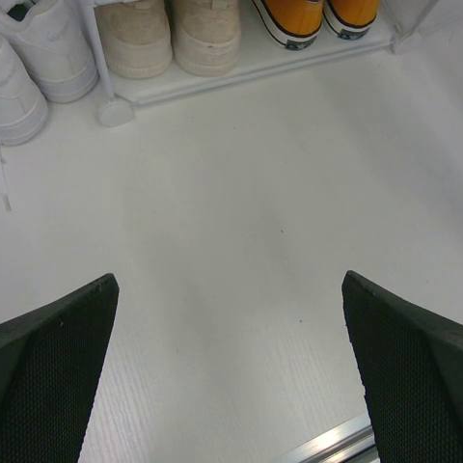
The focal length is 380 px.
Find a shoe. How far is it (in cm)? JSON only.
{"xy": [207, 24], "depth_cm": 39.9}
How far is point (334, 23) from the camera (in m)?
0.48
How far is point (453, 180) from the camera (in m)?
0.48
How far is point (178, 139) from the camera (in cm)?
44.0
